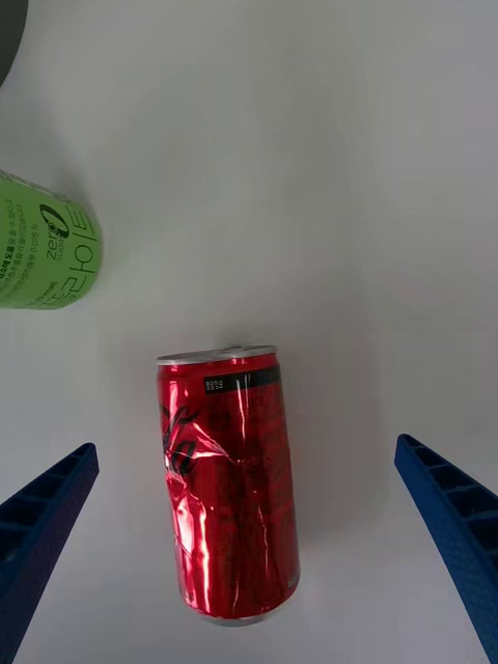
Input: Is the dented red can at (227, 481) nearer the camera than the green plastic bottle at (47, 255), or is it the reverse?
Output: The dented red can
Input: Which lies at a shorter distance from the camera: pixel (108, 527) or pixel (480, 320)?
Output: Pixel (480, 320)
Input: Camera-wise, pixel (381, 293) or pixel (26, 398), which is closer?
Output: Pixel (381, 293)
Input: Pixel (197, 347) is how far from the camera? Round it.
Output: 21 centimetres
Input: please estimate depth for pixel (104, 462)
Round it.
Output: 23 centimetres
Input: Measure the green plastic bottle at (47, 255) to the dented red can at (227, 481), straight line. Round it.
Output: 13 centimetres
